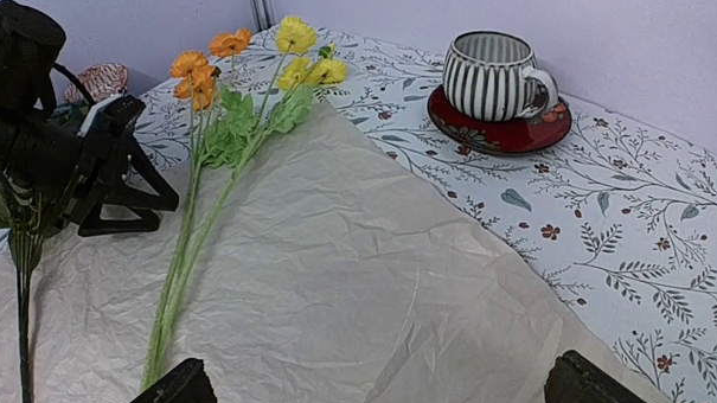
> As a diptych made by cutting this image in two, which panel shows the cream mug, right or left?
right
> If the image were cropped to keep only x >= width / 2, would the cream mug be cut out?
no
